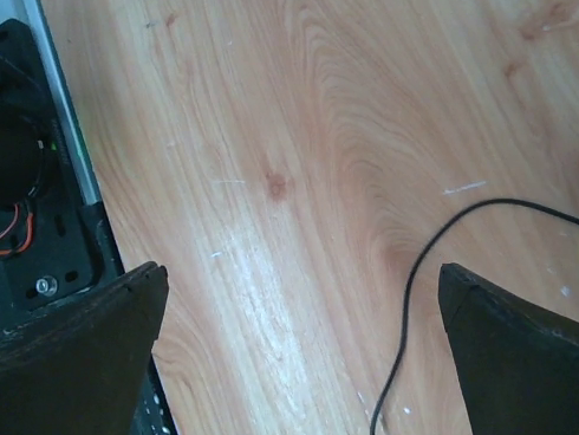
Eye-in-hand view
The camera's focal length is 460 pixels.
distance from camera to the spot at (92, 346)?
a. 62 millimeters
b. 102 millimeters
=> b. 102 millimeters
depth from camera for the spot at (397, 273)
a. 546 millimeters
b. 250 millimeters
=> b. 250 millimeters
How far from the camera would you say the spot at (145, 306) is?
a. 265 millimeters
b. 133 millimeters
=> b. 133 millimeters
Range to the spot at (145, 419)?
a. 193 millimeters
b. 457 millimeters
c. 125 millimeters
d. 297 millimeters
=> d. 297 millimeters
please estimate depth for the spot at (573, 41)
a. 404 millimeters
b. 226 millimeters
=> b. 226 millimeters
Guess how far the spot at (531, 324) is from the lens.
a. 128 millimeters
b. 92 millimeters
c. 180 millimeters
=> b. 92 millimeters
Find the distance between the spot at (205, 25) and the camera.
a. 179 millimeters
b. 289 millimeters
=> b. 289 millimeters
